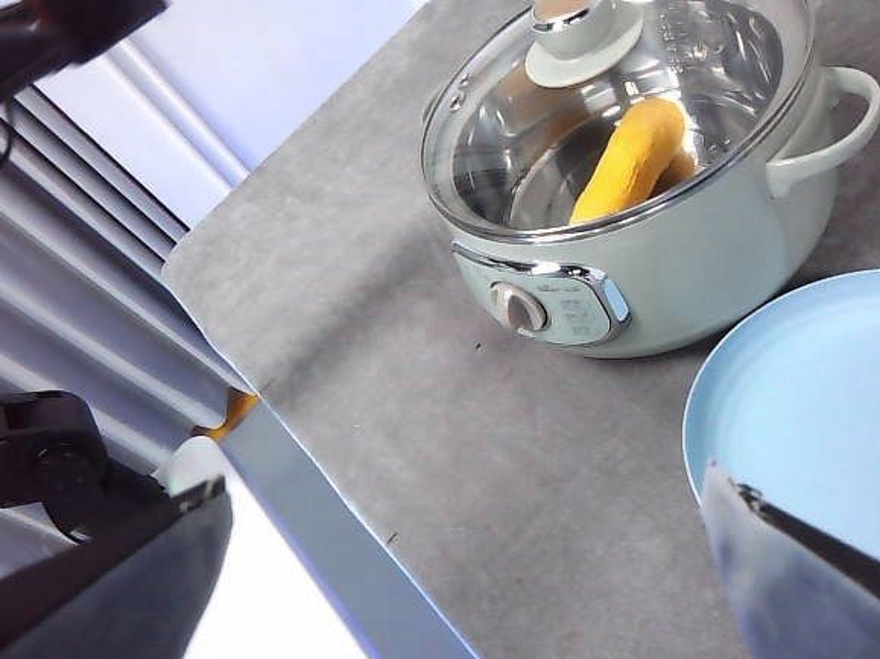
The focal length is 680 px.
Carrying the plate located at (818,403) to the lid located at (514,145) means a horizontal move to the left in the frame.
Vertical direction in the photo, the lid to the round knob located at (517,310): down.
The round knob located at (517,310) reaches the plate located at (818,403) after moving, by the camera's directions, 165 mm right, 54 mm down and 28 mm back.
